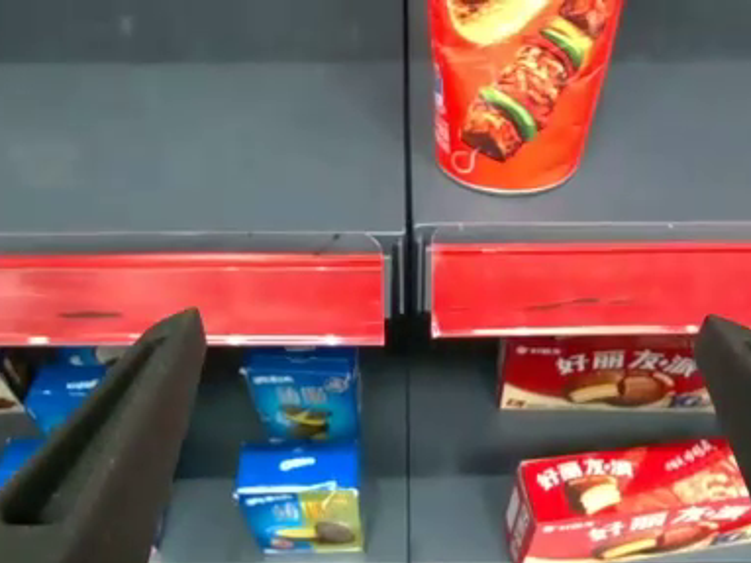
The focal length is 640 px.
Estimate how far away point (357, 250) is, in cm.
29.4
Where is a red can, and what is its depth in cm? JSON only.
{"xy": [526, 89], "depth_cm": 26.9}
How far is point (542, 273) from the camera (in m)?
0.295
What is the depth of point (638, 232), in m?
0.293
